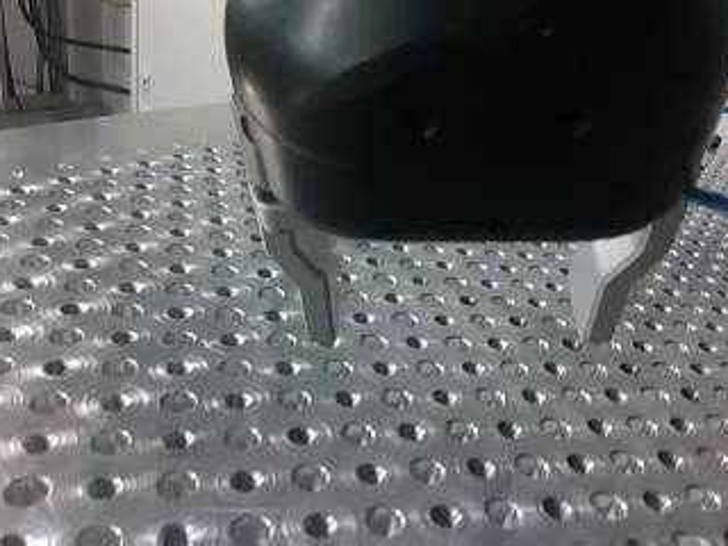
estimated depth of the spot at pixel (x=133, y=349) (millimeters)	189
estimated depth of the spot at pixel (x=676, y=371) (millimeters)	228
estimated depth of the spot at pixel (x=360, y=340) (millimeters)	212
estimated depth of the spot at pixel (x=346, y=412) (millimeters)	179
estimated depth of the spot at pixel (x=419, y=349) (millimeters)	212
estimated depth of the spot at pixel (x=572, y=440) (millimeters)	183
